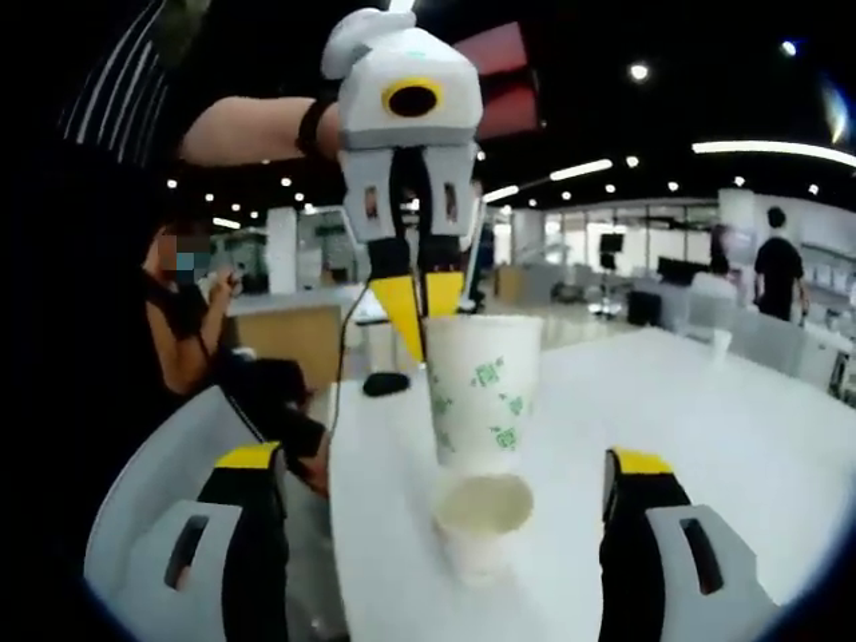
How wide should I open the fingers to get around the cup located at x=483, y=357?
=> 0.05m.
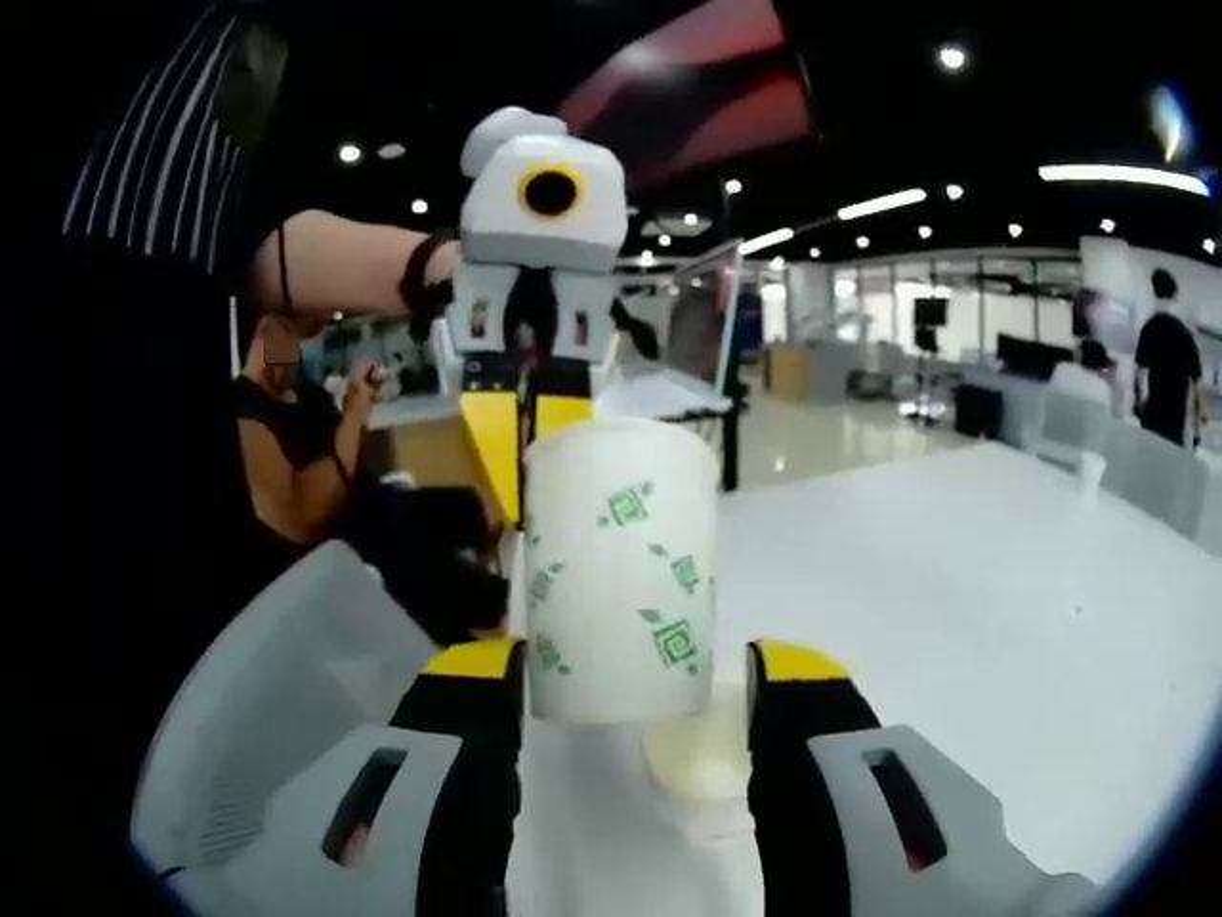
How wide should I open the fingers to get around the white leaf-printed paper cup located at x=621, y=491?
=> 0.05m.
